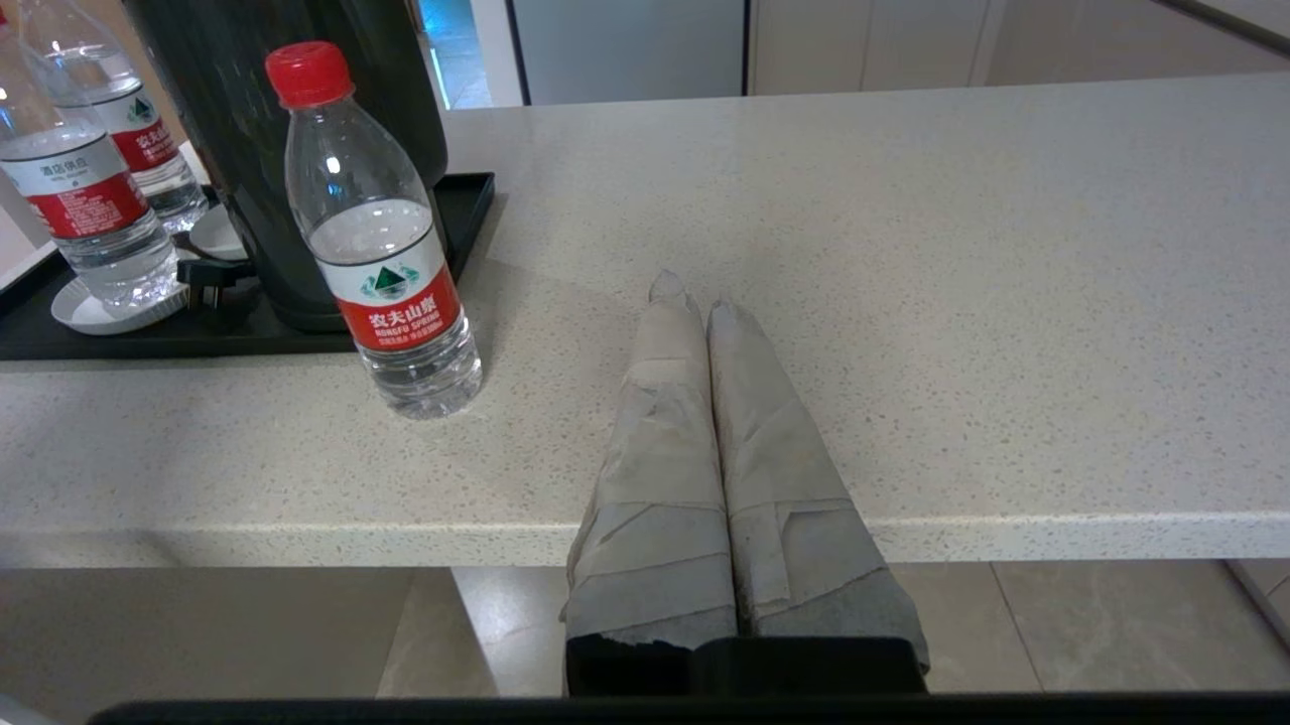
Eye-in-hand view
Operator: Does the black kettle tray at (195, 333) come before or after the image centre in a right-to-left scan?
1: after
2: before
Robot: 1
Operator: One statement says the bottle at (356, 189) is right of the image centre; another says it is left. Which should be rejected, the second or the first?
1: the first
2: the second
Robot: 1
